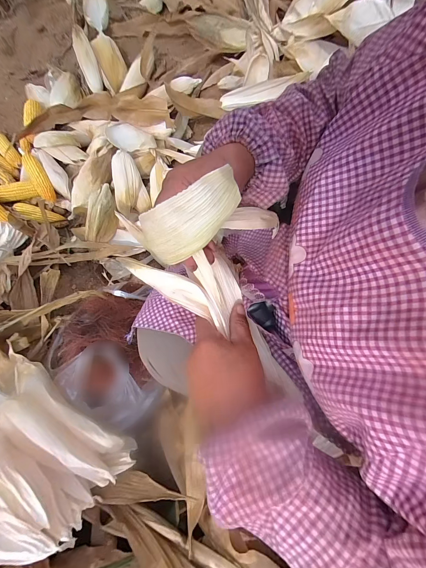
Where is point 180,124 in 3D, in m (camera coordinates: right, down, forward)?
(-0.113, -0.542, 0.820)

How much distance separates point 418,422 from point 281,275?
18.6 centimetres

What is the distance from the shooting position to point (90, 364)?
451 mm

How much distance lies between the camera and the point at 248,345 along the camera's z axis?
10.55 inches

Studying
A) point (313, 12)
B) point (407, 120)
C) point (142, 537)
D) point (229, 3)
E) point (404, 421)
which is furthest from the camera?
point (229, 3)

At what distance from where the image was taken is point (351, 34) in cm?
60.1

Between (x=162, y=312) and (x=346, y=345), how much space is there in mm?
224

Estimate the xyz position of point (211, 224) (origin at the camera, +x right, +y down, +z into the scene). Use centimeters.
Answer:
(-0.1, -3.6, 15.1)

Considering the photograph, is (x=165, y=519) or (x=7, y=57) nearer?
(x=165, y=519)

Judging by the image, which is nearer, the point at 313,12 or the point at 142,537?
the point at 142,537

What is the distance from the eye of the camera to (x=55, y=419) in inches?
16.62

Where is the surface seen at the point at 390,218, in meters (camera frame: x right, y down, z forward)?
(0.117, -0.044, 0.167)

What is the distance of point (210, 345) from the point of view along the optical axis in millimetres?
261

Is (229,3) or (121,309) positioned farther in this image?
(229,3)

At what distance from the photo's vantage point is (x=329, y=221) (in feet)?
0.789

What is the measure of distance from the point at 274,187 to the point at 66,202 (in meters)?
0.851

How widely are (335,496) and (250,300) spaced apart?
17.5 cm

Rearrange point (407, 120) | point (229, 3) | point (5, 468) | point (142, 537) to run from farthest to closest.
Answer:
point (229, 3) → point (142, 537) → point (5, 468) → point (407, 120)

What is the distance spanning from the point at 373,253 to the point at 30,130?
1194 millimetres

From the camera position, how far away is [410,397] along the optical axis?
161mm

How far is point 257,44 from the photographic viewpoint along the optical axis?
2.608ft

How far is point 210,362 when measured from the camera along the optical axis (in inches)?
9.84

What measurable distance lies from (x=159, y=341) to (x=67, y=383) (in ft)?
0.723
